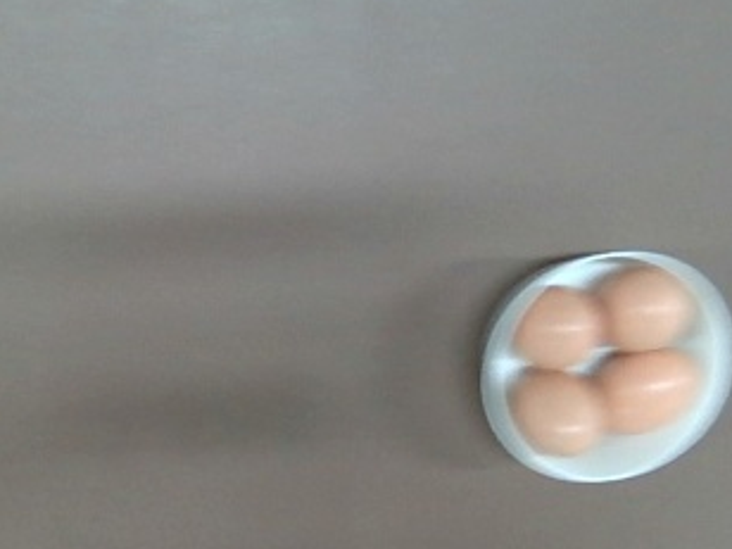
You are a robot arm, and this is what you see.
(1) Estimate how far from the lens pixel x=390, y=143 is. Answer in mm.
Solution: 473
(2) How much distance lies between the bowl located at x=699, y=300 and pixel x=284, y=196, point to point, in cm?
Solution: 21.5
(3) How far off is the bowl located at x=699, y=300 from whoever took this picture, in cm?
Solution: 48.1
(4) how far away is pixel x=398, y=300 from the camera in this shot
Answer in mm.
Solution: 490
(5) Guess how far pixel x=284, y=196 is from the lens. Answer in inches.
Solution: 18.5
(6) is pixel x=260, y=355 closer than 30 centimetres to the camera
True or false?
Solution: False.
